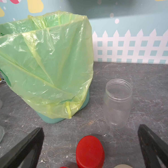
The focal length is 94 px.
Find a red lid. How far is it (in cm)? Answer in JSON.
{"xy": [89, 151], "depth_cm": 22.3}
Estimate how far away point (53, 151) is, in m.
0.256
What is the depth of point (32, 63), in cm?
17.1
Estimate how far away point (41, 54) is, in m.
0.168
